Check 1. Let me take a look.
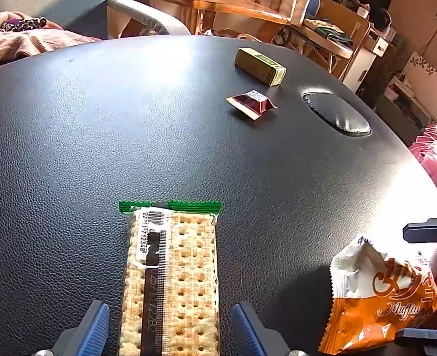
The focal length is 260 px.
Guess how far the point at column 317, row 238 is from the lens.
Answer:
7.8 in
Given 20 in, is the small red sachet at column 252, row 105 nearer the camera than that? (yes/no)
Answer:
yes
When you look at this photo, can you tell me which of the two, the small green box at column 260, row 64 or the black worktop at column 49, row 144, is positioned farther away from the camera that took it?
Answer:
the small green box
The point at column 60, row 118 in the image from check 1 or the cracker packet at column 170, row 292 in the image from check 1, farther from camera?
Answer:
the point at column 60, row 118 in the image from check 1
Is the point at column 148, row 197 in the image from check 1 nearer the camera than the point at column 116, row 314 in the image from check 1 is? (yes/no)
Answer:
no
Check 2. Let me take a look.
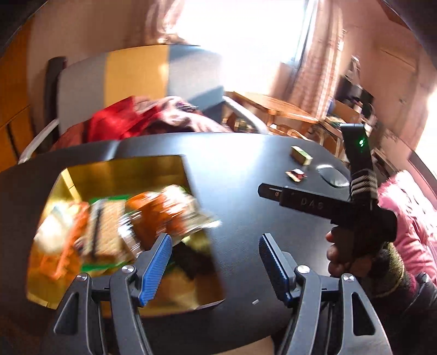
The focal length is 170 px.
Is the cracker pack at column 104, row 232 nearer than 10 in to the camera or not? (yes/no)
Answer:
yes
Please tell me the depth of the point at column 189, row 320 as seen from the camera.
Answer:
6.6 in
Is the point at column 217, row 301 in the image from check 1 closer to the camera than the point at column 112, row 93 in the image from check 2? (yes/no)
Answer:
yes
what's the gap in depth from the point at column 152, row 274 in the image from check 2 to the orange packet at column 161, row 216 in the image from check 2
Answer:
3.7 in
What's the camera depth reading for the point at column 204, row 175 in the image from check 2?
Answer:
15.1 in
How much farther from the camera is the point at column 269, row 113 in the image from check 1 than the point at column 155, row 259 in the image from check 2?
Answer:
8.8 in
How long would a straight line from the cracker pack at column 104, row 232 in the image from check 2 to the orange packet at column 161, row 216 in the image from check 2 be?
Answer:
3.3 in
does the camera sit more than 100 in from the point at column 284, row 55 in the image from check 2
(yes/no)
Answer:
no
